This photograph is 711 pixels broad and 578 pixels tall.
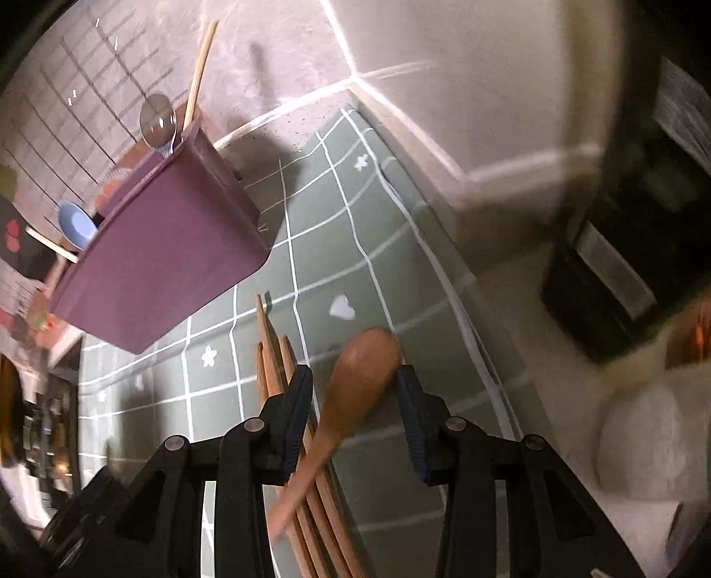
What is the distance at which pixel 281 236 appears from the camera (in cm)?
19.5

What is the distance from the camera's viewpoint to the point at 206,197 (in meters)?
0.130

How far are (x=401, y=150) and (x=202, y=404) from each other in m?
0.199

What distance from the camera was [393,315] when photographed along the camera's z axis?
0.452 ft

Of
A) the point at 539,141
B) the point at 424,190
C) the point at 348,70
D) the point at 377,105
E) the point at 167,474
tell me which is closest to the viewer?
the point at 167,474

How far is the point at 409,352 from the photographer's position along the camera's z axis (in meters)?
0.128

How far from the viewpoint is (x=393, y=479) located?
0.105m

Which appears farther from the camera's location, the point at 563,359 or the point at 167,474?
the point at 563,359

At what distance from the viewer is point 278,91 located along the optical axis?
193mm

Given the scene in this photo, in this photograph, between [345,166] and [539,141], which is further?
[345,166]

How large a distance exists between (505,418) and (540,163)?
4.44 inches

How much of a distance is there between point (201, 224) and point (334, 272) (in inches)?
3.38

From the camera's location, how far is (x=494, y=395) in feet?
0.324

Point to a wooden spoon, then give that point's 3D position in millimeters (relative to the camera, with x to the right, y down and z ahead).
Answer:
(360, 383), at (2, 36, 117)

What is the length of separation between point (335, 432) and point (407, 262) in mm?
92

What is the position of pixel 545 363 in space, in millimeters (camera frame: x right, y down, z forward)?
(92, 30, 107)

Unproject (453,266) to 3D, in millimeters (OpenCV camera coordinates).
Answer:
(44, -16, 118)

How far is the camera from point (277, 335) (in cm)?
15.7

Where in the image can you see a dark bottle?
[622,267]
